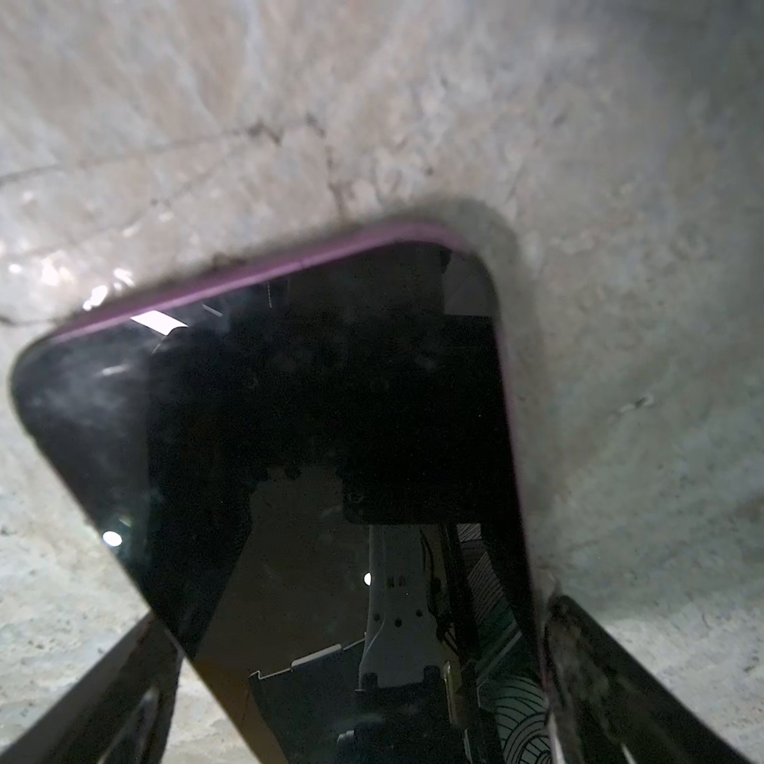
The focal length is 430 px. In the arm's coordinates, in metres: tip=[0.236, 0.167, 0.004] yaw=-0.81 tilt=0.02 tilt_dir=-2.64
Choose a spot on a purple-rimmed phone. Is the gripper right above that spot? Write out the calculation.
Purple-rimmed phone: pixel (261, 396)
Spot straight below the gripper: (356, 621)
Gap right in the image ≈ -0.014 m
Gap up in the image ≈ 0.055 m
Image right, in the arm's axes = (cos(yaw), sin(yaw)) = (cos(-0.81), sin(-0.81)) = (0.689, -0.724)
Image up, in the arm's axes = (-sin(yaw), cos(yaw)) = (0.724, 0.689)
Move = gap right · image right + gap up · image up = -0.014 · (0.689, -0.724) + 0.055 · (0.724, 0.689) = (0.030, 0.048) m
New position = tip + move = (0.236, 0.167) + (0.030, 0.048) = (0.266, 0.215) m
Length of the move = √(0.030² + 0.048²) = 0.057 m
Lined up (within 0.02 m)? 0.057 ≥ 0.02, so no
